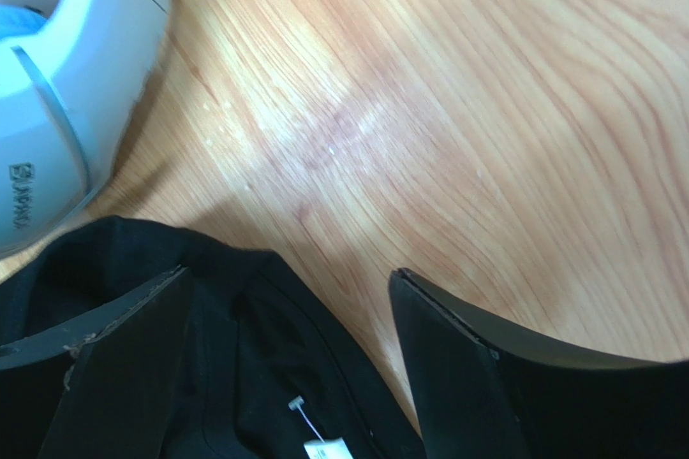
To grasp the black cloth at (205, 306), the jaws have to slide left.
